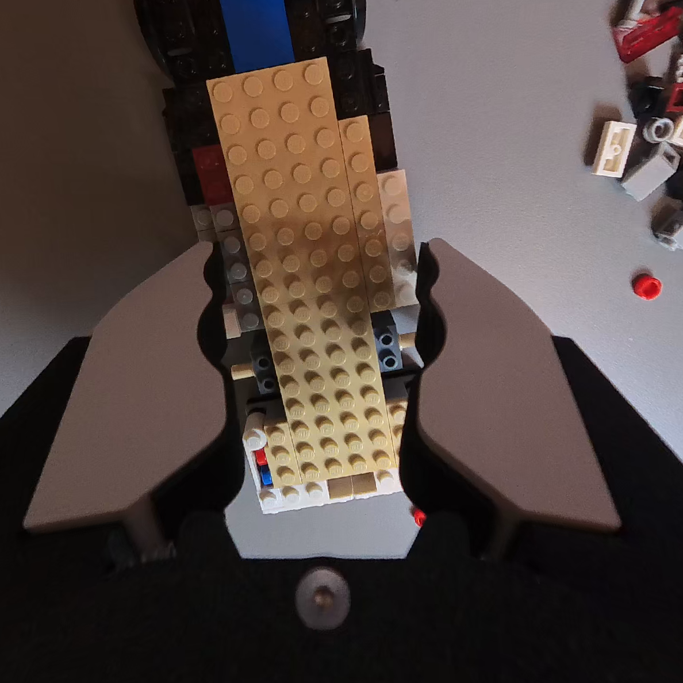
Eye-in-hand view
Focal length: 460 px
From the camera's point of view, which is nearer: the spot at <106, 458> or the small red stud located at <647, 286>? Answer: The spot at <106, 458>.
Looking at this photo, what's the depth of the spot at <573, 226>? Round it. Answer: 6 inches.
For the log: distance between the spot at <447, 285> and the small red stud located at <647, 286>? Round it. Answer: 4 inches.
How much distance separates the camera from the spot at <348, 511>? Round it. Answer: 8 inches.
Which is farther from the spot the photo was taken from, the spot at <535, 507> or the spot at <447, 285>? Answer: The spot at <447, 285>.
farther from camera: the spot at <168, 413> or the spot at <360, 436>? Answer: The spot at <360, 436>.
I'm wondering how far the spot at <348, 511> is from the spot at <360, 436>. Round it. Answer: 2 inches.
